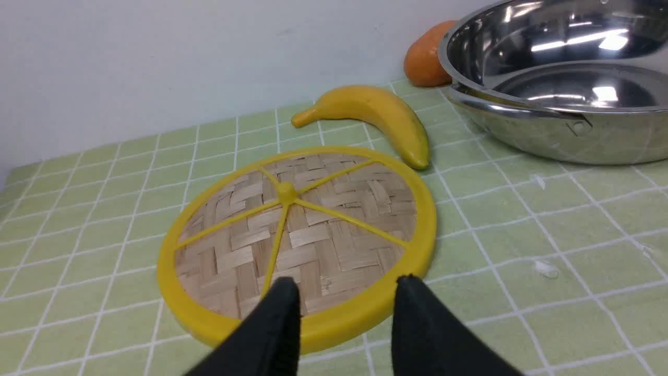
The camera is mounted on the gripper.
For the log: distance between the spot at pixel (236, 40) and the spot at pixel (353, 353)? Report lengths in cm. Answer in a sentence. Taking depth into account, the spot at pixel (236, 40) and the spot at pixel (353, 353) are 35.8 cm apart.
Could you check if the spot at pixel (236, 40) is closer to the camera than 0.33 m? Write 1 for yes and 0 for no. 0
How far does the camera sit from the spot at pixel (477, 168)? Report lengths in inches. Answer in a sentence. Along the camera's viewing axis, the spot at pixel (477, 168) is 15.5 in out.
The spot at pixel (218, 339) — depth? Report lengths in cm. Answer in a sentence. In this image, the depth of the spot at pixel (218, 339) is roughly 28.4 cm.
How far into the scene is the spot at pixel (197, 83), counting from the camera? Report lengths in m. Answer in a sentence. Looking through the camera, the spot at pixel (197, 83) is about 0.516 m away.
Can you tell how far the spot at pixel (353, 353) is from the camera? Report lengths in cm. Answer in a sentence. From the viewpoint of this photo, the spot at pixel (353, 353) is 27.6 cm away.
